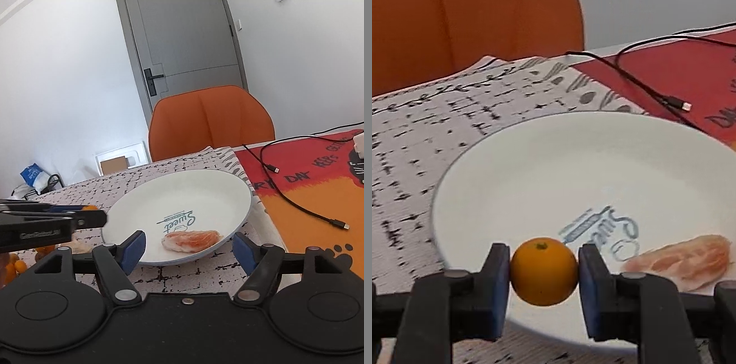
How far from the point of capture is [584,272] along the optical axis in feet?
0.420

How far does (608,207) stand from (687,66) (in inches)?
12.26

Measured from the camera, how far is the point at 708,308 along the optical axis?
0.096 m

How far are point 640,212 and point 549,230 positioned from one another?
6.3 cm

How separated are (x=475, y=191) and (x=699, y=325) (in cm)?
20.8

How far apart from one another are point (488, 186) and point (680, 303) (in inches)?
8.52

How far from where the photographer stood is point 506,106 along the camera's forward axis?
1.381ft

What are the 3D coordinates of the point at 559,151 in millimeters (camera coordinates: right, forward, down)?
(4, 329, -22)

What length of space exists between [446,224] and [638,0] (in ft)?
3.133

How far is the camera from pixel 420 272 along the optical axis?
262 millimetres

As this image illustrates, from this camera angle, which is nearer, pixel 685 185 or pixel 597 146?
pixel 685 185

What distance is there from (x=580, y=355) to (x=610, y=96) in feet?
0.883

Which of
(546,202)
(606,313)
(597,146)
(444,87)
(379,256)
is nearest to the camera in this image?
(606,313)

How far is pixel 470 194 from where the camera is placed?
11.05 inches

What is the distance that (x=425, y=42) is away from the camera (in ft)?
2.306

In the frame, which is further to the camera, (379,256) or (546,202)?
(546,202)

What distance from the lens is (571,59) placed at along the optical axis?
559mm

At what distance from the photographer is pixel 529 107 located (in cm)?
42.2

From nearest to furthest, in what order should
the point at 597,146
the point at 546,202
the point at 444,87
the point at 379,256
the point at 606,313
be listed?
the point at 606,313 → the point at 379,256 → the point at 546,202 → the point at 597,146 → the point at 444,87

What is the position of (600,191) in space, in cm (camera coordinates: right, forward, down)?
(3.2, 31.6, 0.7)

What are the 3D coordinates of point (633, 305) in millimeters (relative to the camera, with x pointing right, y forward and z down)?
(18, 102, 29)

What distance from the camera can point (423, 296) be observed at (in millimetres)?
91

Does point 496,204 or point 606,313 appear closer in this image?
point 606,313
